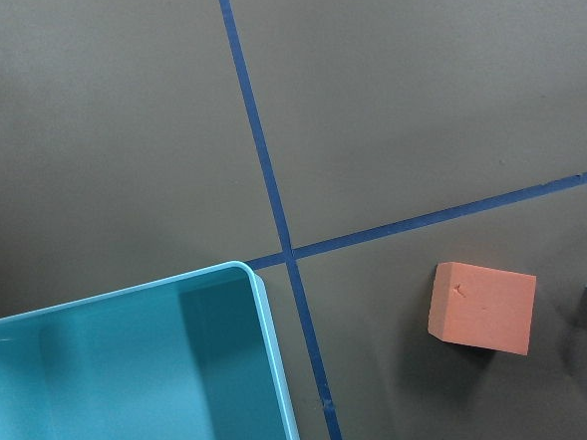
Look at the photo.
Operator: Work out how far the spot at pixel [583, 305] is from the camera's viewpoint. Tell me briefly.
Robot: Looks like 40.4 centimeters.
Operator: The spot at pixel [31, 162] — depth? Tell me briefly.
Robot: Around 45.5 centimeters.
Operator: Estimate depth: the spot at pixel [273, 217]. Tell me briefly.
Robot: About 43.2 centimeters.
